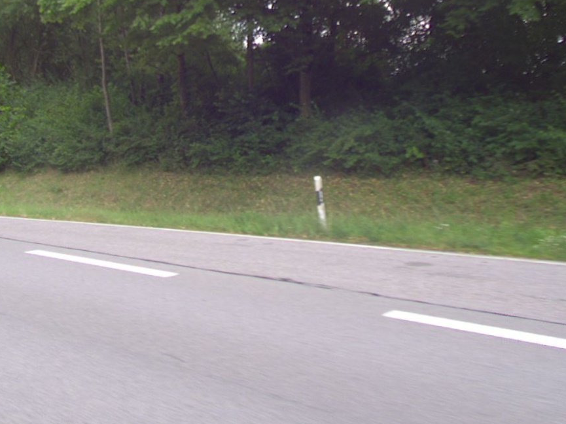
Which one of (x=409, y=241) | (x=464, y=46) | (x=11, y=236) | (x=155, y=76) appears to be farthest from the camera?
(x=155, y=76)

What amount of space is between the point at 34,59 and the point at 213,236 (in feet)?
84.5

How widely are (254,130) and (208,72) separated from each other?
29.2 ft

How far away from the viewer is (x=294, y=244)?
34.4 feet

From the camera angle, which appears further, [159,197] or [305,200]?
[159,197]

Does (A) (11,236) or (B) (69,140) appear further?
(B) (69,140)

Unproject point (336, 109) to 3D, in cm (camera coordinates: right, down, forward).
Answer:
(163, -307, 2005)

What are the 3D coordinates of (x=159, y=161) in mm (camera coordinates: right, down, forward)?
(-3784, -1496, 19811)

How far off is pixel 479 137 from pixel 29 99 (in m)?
21.2

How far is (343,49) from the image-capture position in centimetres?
2046

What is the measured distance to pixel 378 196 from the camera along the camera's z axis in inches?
606

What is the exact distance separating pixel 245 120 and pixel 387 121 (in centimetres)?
492

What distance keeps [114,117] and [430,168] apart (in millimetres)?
10955

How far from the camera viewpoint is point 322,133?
17149 millimetres

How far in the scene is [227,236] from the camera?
11.5 meters

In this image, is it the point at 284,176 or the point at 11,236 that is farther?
the point at 284,176

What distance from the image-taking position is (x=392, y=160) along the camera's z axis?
16.0m

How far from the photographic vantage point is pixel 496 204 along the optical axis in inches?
541

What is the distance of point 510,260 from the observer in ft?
29.1

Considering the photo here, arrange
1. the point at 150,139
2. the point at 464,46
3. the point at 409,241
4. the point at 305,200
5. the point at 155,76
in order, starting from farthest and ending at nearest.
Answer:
1. the point at 155,76
2. the point at 150,139
3. the point at 464,46
4. the point at 305,200
5. the point at 409,241

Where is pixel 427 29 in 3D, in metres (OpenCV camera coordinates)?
(4.15, -5.11, 18.77)

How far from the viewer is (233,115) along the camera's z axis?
2157cm

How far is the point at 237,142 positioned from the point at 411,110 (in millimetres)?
5048
